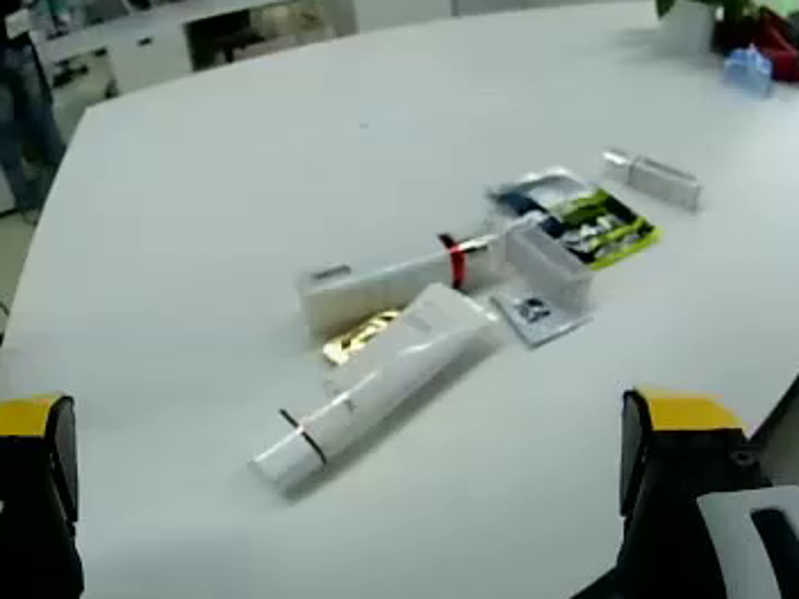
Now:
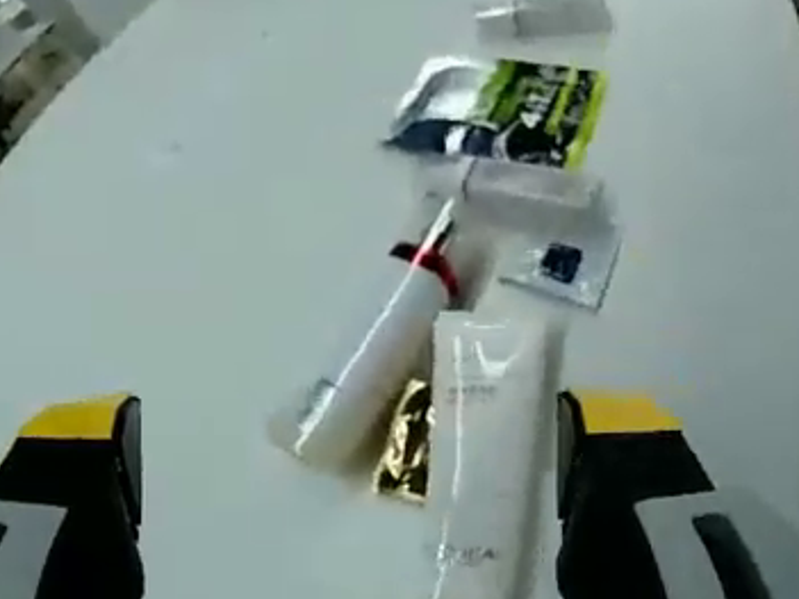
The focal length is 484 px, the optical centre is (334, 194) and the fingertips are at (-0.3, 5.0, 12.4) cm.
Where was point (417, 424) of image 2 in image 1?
[375, 332]
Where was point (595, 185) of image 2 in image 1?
[585, 273]
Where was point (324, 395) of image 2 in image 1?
[340, 277]
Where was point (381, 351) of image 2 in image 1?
[389, 280]
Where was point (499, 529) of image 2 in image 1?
[370, 399]
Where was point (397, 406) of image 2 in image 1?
[374, 315]
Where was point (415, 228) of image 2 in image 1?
[461, 234]
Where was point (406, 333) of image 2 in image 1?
[410, 281]
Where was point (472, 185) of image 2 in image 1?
[514, 235]
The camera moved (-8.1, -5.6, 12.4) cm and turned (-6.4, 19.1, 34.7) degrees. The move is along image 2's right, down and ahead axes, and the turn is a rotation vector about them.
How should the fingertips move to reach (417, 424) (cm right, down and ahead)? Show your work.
Same point in image 1: (375, 332)
Lens distortion: too large to triangulate
Depth by eye ≈ 22.4 cm
Right of the camera ≈ 4.2 cm
Down from the camera ≈ 11.7 cm
From the fingertips = (right, down, depth) - fingertips = (4.2, 11.7, 22.4) - (-0.3, 5.0, 12.4) = (4.5, 6.7, 10.0) cm
Between the fingers? no
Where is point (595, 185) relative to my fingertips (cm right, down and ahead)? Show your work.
Same point in image 1: (585, 273)
Lens distortion: large, but it mostly cancels out here
Corrected for the turn = (585, 273) rotated by (6.4, -19.1, -34.7) degrees = (398, 120)
Disparity in x = 398 - 595 = -197 px
Pixels from centre = 398 - 334 = 64 px
Depth = (focal length * move right - pixels from centre * move ahead) / disparity = (484 * (-8.1) - 64 * 12.4) / (-197) = (-3920.4 - 793.6) / (-197) = -4714 / (-197) = 23.9 cm
Right of the camera ≈ 14.4 cm
Down from the camera ≈ -0.5 cm
From the fingertips = (right, down, depth) - fingertips = (14.4, -0.5, 23.9) - (-0.3, 5.0, 12.4) = (14.7, -5.5, 11.5) cm
Between the fingers? no
